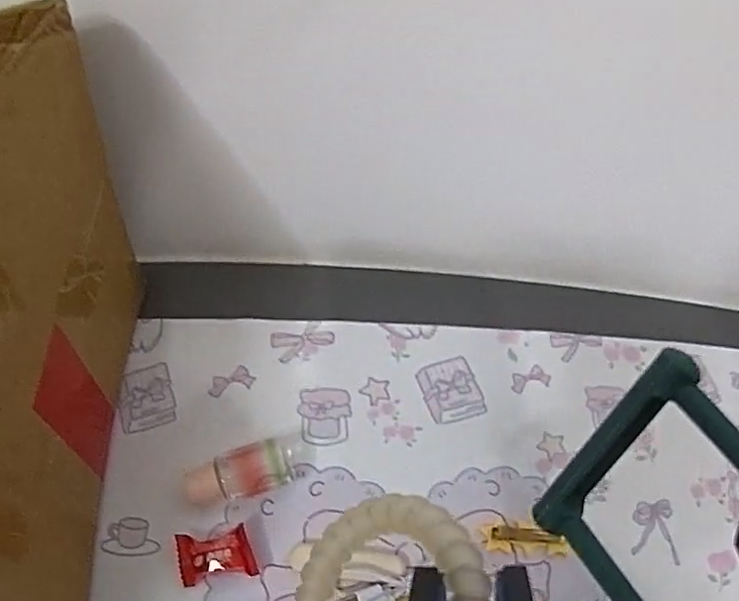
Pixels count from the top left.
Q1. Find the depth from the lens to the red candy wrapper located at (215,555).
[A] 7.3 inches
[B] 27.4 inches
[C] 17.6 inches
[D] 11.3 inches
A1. D

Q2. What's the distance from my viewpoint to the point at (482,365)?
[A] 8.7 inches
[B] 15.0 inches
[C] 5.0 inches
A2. B

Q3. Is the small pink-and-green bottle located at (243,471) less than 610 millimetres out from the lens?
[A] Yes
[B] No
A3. A

